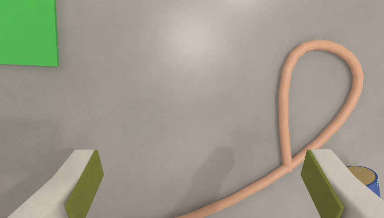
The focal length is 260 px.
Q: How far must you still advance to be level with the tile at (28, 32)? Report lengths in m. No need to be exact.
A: roughly 0.05 metres
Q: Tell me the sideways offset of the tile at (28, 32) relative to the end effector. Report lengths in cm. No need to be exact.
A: 9 centimetres left
